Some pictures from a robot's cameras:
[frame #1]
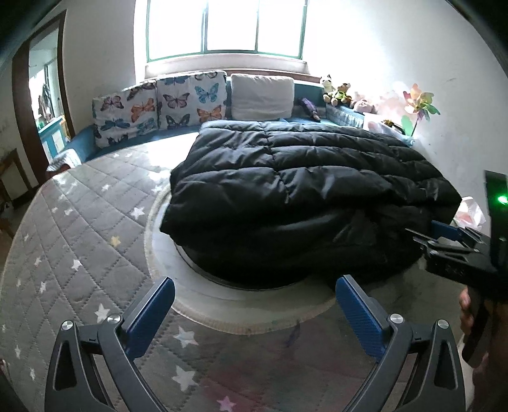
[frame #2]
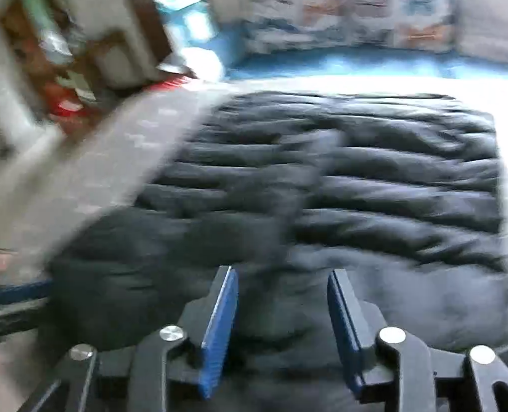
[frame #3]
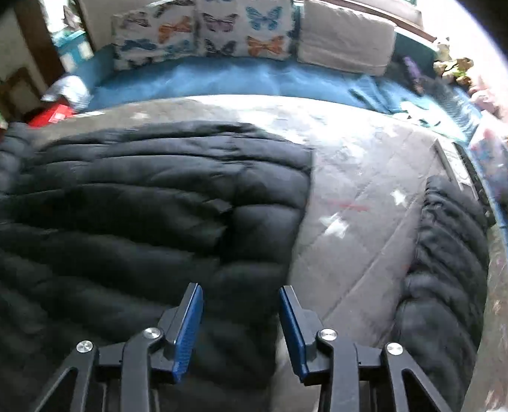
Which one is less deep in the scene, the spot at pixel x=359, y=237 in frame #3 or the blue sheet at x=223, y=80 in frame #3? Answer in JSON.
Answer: {"result": "spot at pixel x=359, y=237 in frame #3"}
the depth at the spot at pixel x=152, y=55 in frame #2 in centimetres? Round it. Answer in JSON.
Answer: {"result_cm": 237}
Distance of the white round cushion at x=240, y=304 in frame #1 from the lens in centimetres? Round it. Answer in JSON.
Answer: {"result_cm": 18}
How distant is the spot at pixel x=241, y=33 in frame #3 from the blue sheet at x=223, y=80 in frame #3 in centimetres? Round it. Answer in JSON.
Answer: {"result_cm": 46}
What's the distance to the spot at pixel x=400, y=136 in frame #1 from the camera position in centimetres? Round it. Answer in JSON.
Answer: {"result_cm": 96}
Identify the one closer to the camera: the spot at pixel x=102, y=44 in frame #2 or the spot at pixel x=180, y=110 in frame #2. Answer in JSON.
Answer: {"result": "spot at pixel x=180, y=110 in frame #2"}
